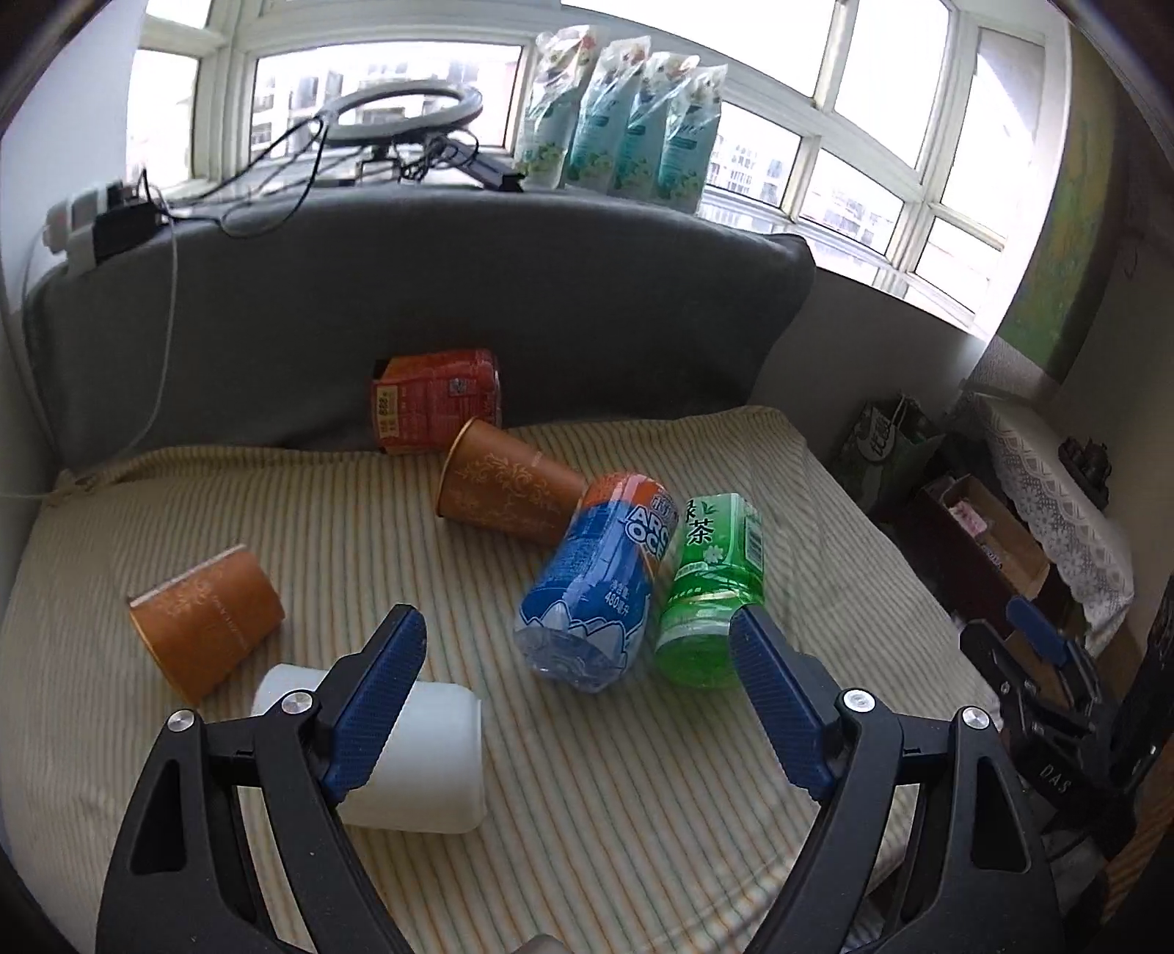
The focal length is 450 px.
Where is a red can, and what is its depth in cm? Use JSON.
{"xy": [441, 401], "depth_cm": 31.3}
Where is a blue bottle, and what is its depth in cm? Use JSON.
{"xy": [602, 580], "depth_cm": 22.1}
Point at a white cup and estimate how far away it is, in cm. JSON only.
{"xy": [426, 764], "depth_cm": 13.9}
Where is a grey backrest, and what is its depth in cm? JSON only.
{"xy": [441, 294], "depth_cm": 31.9}
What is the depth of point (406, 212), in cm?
26.8
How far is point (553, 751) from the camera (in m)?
0.21
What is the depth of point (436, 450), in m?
0.34
